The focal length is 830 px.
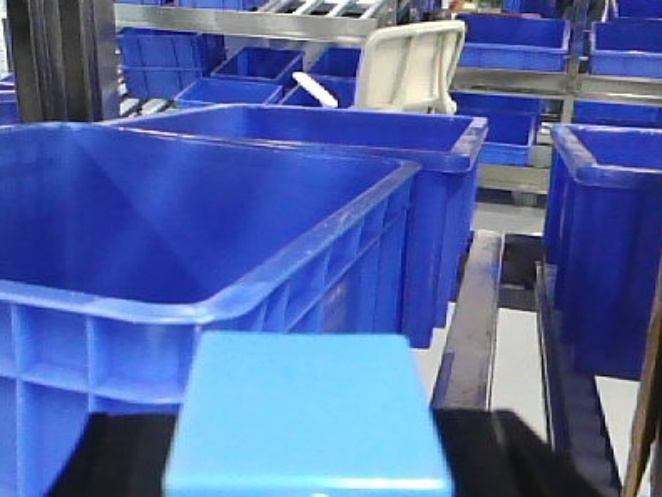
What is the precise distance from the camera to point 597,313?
0.664 meters

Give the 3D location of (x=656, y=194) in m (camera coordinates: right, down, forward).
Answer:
(0.244, -0.040, 0.627)

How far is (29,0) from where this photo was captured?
87.0 centimetres

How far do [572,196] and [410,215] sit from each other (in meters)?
0.131

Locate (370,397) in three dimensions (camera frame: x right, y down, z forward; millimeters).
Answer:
(5, 18, 99)

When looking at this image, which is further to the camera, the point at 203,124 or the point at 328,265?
the point at 203,124

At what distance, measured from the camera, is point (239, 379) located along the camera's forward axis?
10.1 centimetres

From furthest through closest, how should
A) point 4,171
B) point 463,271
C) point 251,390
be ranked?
point 463,271 → point 4,171 → point 251,390

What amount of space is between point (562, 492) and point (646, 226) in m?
0.589

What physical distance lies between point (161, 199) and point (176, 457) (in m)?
0.610

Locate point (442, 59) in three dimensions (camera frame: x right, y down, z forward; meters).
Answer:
(0.315, -0.537, 2.334)

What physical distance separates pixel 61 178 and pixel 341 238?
37.6 cm

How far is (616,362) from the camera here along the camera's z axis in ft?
2.187

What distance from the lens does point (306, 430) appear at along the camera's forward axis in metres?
0.092

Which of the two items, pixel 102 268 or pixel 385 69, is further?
pixel 385 69

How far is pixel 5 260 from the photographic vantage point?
63.3 cm

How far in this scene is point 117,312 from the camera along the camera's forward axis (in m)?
0.244

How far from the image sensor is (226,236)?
675mm

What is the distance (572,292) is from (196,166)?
32.3cm

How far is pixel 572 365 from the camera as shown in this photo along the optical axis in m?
0.690

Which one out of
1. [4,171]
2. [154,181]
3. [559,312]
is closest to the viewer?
[4,171]

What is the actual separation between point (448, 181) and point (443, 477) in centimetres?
58.0

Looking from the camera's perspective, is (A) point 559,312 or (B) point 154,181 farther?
(A) point 559,312
